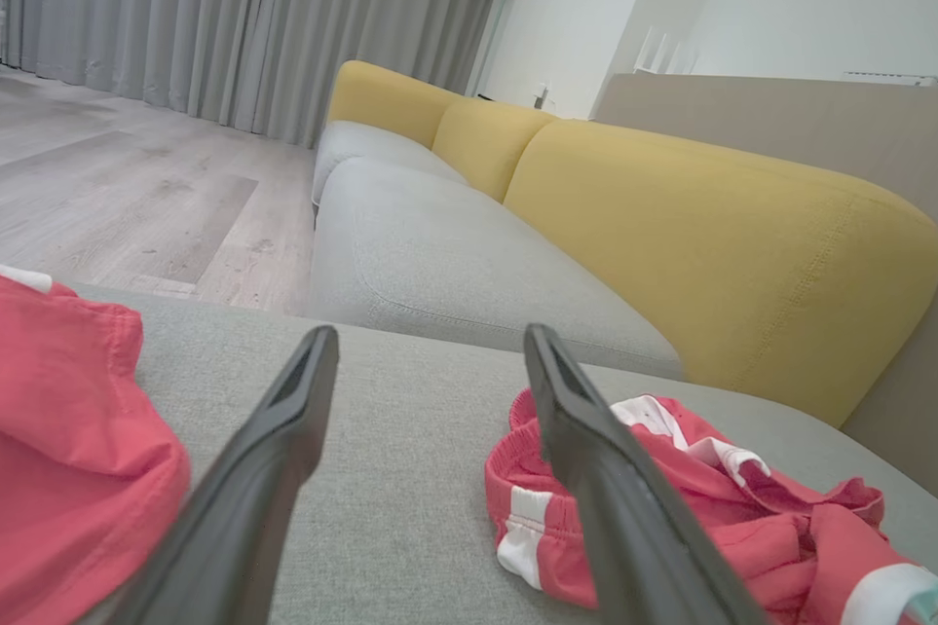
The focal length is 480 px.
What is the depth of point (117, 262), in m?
1.141
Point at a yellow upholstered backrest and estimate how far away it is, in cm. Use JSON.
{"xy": [771, 258], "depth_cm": 72.0}
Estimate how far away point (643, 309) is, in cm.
93.5
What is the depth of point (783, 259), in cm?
70.4
